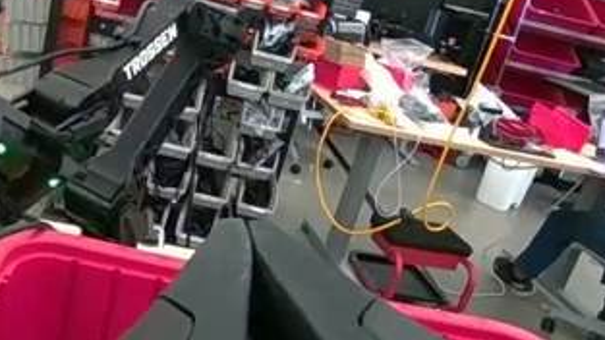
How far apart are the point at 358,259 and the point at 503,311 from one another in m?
0.700

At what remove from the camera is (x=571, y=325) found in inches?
120.98

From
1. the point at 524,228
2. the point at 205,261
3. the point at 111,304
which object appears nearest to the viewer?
the point at 205,261

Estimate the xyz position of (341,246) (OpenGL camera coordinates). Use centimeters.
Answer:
(14.9, -32.3, -277.1)

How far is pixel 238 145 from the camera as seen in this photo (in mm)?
2318

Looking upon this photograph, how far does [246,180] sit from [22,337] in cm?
195.1

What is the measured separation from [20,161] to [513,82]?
3.929 m

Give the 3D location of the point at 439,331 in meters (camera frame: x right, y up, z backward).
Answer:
(0.104, -0.126, -0.526)

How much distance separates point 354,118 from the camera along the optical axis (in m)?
2.366

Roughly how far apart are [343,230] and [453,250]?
50.8cm

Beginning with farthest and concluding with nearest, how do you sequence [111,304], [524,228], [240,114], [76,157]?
[524,228] → [240,114] → [76,157] → [111,304]

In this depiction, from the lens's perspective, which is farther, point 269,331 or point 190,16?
point 190,16

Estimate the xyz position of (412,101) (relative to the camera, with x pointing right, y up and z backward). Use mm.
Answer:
(425, 278, -2622)

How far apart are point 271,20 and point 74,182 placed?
1.645 m

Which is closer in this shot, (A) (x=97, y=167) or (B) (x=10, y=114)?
(B) (x=10, y=114)

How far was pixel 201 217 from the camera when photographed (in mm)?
2380

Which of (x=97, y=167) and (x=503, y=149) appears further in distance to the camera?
(x=503, y=149)

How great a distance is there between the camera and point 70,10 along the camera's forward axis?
2.333 m

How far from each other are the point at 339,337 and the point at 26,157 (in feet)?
1.794

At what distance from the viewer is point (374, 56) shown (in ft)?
9.310

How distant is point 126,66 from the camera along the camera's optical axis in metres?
0.638

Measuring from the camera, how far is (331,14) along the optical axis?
2.484 metres

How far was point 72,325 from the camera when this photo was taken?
1.510 ft
